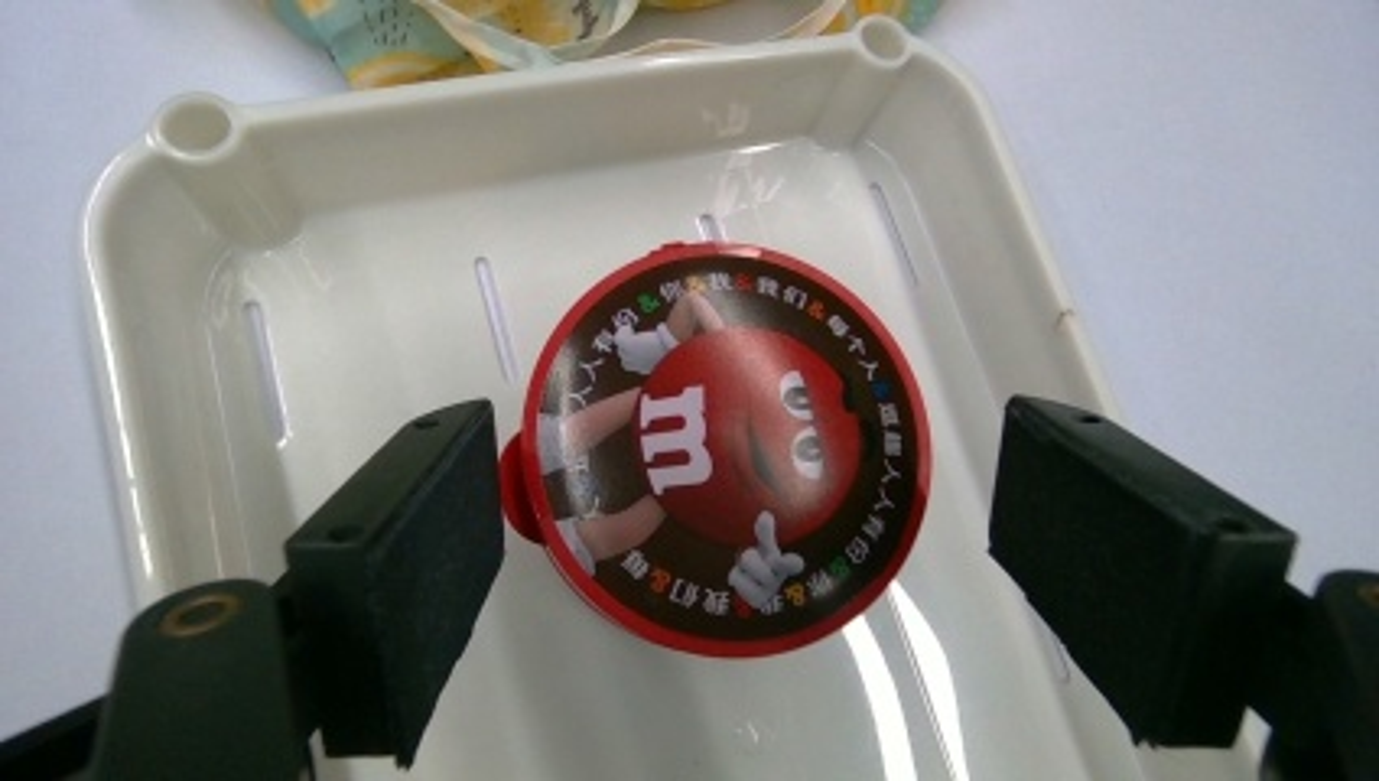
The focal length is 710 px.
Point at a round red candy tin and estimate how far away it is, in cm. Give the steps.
Position in the image: (717, 460)
Opposite edges: (540, 358), (909, 543)
Apparent size = sqrt((909 - 540)^2 + (543 - 358)^2) = 413 px
Actual size: about 6.3 cm
Depth = focal length * actual size / apparent size = 710 * 6.3 / 413 = 10.8 cm
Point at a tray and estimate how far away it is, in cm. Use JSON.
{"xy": [352, 242], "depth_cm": 18.0}
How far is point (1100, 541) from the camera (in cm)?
7.7
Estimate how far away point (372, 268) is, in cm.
18.0
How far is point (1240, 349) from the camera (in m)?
0.238
